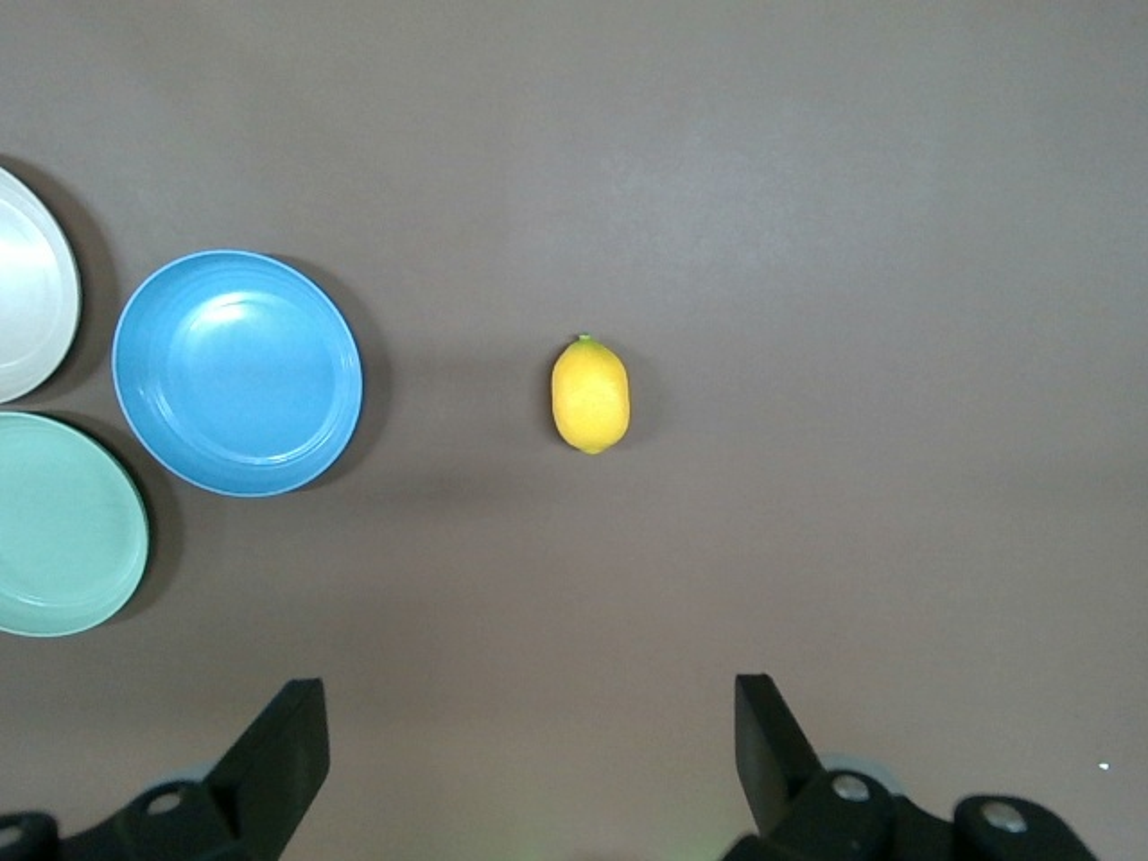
What size is the lemon at (587,381) along its longest edge (cm)? Roughly 9.1 centimeters
Report the depth value at the lemon at (587,381). Answer in cm. Roughly 51.9 centimeters
For a two-finger grasp, how wide is the blue plate at (237,372) (cm)? Roughly 19.7 centimeters
Give me the depth of the blue plate at (237,372). Answer in cm. Roughly 56.7 centimeters
